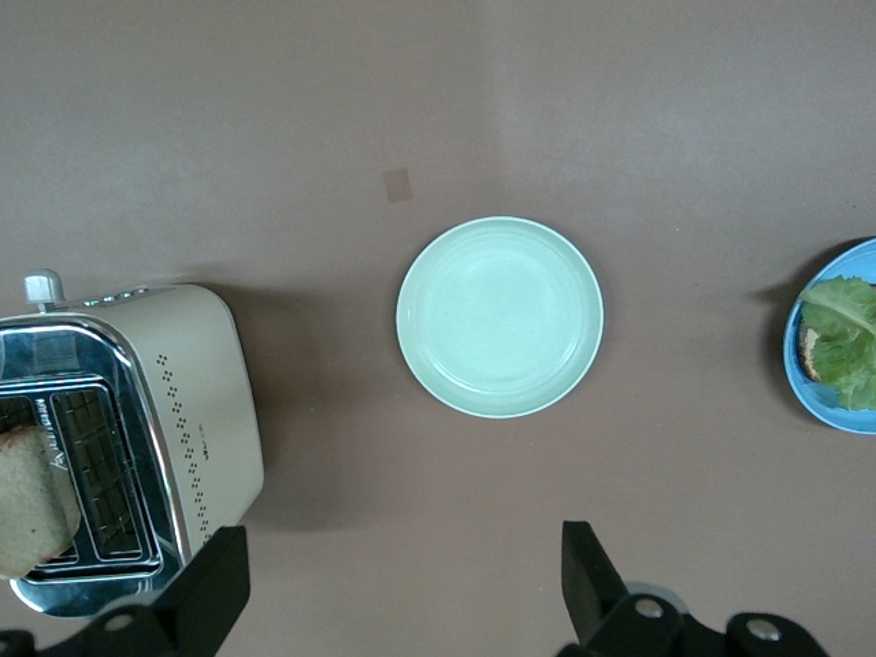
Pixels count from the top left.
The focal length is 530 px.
Is the mint-green plate near [500, 300] small enough across to fit a 50 centimetres opening? Write 1 for yes and 0 for no. Answer: 1
Range to the toaster? No need to be exact. Answer: 38 centimetres
Guess how far the bread slice near [41, 513] is from the lens. No need to be exact. Answer: 40 centimetres
